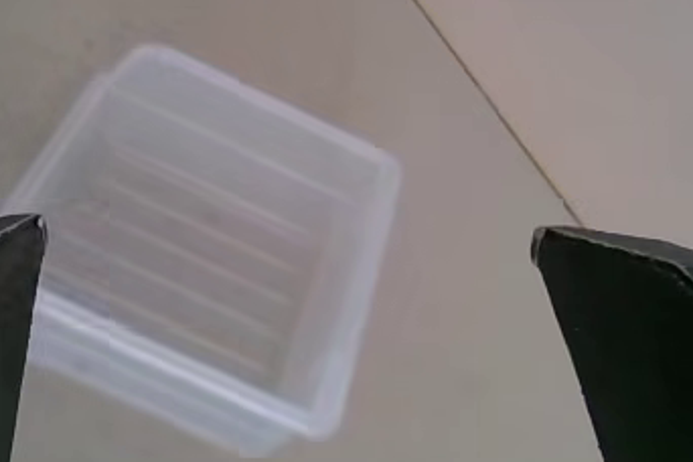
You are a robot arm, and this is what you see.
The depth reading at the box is 28.0 cm.
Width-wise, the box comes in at 12.6 cm.
